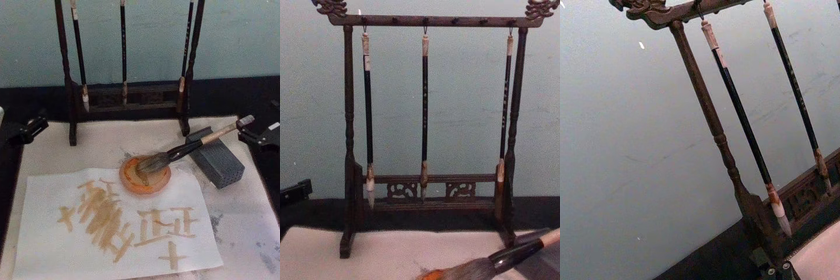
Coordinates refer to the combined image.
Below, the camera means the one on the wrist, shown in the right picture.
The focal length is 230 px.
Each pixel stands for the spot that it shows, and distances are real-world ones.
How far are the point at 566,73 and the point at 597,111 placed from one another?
0.201 ft

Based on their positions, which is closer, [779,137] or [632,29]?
[632,29]

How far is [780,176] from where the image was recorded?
0.457 metres

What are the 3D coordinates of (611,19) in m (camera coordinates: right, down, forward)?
(-0.121, -0.166, 0.317)

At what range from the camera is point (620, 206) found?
0.375 meters

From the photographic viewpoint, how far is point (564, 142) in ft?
1.092

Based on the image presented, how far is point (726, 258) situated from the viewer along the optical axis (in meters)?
0.296

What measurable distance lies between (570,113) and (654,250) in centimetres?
26.3

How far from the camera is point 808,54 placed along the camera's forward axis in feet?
1.380

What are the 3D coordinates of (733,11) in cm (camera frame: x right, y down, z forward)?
(5.4, -20.8, 36.4)

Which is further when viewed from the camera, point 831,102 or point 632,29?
point 831,102

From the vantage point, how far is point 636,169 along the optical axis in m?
0.370

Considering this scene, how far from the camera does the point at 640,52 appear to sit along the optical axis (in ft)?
1.105

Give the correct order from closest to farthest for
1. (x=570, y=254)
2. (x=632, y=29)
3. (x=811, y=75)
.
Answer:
(x=632, y=29)
(x=570, y=254)
(x=811, y=75)

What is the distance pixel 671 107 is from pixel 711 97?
0.070 meters

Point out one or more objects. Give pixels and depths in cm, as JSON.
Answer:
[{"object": "rack", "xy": [701, 94], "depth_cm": 21.1}]

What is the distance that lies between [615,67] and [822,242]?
1.129 ft

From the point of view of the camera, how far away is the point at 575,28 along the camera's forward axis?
307 millimetres
